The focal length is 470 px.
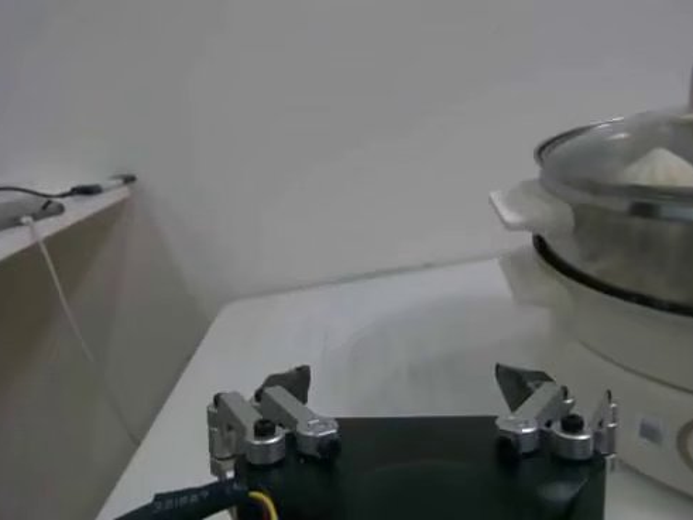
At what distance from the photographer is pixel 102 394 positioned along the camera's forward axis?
2.741 feet

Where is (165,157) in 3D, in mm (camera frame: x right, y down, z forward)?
(-258, -147, 685)

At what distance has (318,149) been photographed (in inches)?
26.49

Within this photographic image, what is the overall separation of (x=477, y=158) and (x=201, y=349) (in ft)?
1.546

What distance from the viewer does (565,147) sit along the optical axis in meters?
0.381

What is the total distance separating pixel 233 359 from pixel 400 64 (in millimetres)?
446

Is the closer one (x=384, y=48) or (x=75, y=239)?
(x=384, y=48)

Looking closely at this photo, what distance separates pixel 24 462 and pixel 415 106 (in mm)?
939

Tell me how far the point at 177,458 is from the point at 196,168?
0.405 meters

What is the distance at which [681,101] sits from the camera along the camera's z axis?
626 millimetres

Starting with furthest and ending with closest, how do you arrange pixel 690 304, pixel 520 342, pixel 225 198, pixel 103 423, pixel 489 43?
1. pixel 103 423
2. pixel 225 198
3. pixel 489 43
4. pixel 520 342
5. pixel 690 304

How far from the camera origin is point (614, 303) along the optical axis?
0.279m

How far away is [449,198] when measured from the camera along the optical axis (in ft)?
2.274

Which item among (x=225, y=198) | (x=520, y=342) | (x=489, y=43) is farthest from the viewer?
(x=225, y=198)

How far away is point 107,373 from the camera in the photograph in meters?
0.822

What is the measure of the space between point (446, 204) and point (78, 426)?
0.757 meters

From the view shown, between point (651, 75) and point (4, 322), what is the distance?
1.056 meters

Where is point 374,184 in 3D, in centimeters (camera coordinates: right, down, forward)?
(4.3, -11.2, 68.9)

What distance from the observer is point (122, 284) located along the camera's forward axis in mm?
762

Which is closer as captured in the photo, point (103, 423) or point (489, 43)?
point (489, 43)

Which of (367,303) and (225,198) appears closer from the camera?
(367,303)

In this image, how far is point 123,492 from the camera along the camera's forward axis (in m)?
0.420

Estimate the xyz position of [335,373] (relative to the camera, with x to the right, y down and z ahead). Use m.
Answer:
(-0.012, 0.127, 0.519)
